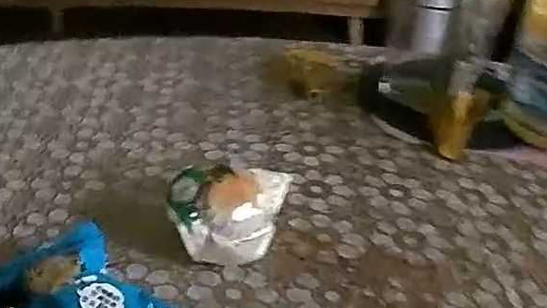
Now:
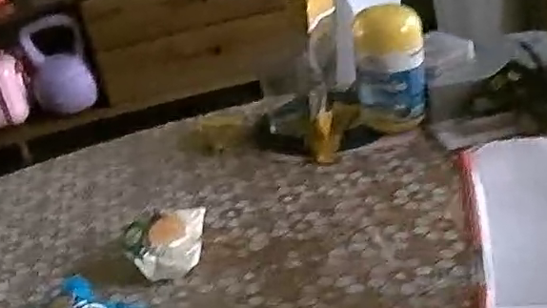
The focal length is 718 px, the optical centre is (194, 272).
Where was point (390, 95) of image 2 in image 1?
out of view
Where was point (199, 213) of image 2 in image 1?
[282, 181]
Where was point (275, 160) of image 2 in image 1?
[383, 132]
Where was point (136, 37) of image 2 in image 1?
out of view
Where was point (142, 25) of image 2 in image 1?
out of view
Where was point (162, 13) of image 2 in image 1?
out of view
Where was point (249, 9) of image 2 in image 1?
out of view
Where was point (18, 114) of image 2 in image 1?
out of view
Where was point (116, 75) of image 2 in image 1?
out of view
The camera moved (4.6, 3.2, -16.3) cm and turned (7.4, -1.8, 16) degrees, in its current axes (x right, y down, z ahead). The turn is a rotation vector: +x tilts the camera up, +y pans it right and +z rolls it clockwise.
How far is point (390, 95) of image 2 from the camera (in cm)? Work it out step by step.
In image 1: out of view, so can't triangulate
Depth by eye ≈ 59.4 cm
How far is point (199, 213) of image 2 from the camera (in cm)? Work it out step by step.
In image 1: (282, 181)
Lens distortion: small
Without the rotation = (282, 181) rotated by (-7.4, 1.8, -16) degrees = (288, 249)
Disparity in x = 288 - 199 = 89 px
Pixels from centre = 288 - 194 = 94 px
Depth = (focal length · move right - pixels from centre · move ahead) / disparity = (718 · 4.6 - 94 · (-16.3)) / 89 = (3302.8 - (-1532.2)) / 89 = 4835 / 89 = 54.3 cm
